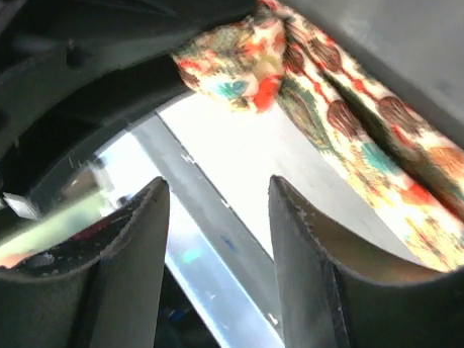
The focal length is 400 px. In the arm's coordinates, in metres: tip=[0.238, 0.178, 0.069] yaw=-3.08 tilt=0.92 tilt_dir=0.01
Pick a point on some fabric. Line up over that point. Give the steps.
Fabric: pixel (455, 215)
Where the gripper would land: (312, 126)
Error right in the image ~ 0.063 m
Error up in the image ~ 0.010 m (measured parallel to the ground, though from here the point appears below the landing spot)
Image right, in the arm's axes = (cos(yaw), sin(yaw)) = (cos(-3.08), sin(-3.08)) = (-0.998, -0.062)
Image up, in the arm's axes = (-sin(yaw), cos(yaw)) = (0.062, -0.998)
Move = error right * image right + error up * image up = 0.063 * (-0.998, -0.062) + 0.010 * (0.062, -0.998) = (-0.062, -0.014) m
Goal = tip + move = (0.238, 0.178) + (-0.062, -0.014) = (0.176, 0.164) m
Length of the move = sqrt((-0.062)**2 + (-0.014)**2) = 0.064 m
Lined up already (within 0.02 m)? 0.064 >= 0.02, so no
